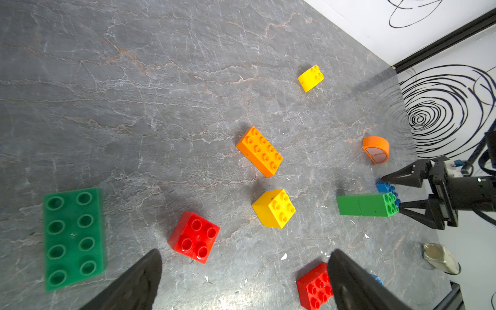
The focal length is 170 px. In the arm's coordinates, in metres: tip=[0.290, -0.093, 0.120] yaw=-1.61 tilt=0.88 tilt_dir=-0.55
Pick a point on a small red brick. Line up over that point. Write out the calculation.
Small red brick: at (193, 235)
Where the gripper would land: (205, 237)
Offset right in the image: about -0.010 m
Offset up in the image: about 0.002 m
Image right, in the arm's axes = (cos(yaw), sin(yaw)) = (cos(-1.61), sin(-1.61)) = (-0.039, -0.999)
Image up, in the arm's axes = (-sin(yaw), cos(yaw)) = (0.999, -0.039)
Move = offset right * image right + offset up * image up = -0.010 * (-0.039, -0.999) + 0.002 * (0.999, -0.039) = (0.002, 0.010) m
Goal = tip + move = (0.290, -0.093) + (0.002, 0.010) = (0.292, -0.083) m
Length of the move = sqrt(0.002^2 + 0.010^2) = 0.010 m
Lined up to begin with (within 0.02 m)? 0.010 < 0.02, so yes
